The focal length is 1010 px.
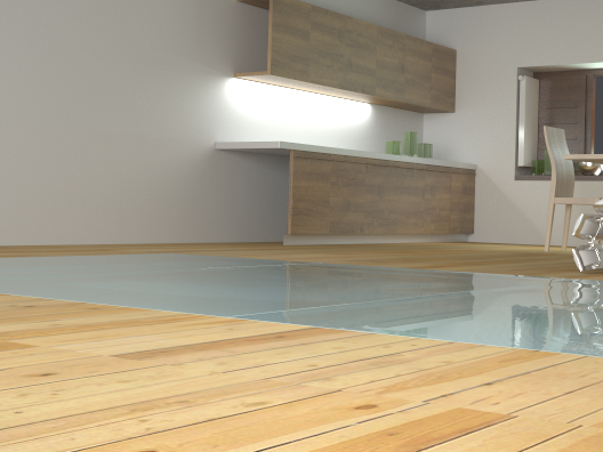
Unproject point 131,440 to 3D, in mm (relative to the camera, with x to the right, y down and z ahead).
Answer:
(-200, 253, 1225)

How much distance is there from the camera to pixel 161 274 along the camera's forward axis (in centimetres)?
417

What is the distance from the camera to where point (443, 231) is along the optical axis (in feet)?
32.3

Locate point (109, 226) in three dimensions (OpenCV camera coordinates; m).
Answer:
(-1.35, 0.00, 7.25)

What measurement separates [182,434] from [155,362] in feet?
1.91

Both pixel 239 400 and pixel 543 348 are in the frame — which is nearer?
pixel 239 400

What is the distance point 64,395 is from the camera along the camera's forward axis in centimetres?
150

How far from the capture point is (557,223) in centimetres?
981

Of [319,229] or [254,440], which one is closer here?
[254,440]

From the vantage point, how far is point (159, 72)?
299 inches

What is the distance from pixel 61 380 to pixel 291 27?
22.5 ft

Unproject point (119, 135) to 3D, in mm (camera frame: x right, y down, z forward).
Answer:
(-1294, -650, 7296)

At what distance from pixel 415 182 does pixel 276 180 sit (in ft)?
4.63

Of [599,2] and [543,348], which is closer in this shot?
[543,348]

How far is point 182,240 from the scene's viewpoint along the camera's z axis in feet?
25.7

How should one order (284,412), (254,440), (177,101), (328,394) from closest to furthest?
(254,440)
(284,412)
(328,394)
(177,101)

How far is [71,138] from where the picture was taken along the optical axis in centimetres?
695

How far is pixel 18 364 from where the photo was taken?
5.83 ft

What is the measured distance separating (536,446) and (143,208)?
21.2ft

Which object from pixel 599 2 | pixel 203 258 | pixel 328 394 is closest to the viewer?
pixel 328 394

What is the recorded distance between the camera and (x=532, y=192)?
392 inches

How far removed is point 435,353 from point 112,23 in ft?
18.6

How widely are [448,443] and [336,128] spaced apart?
8290mm
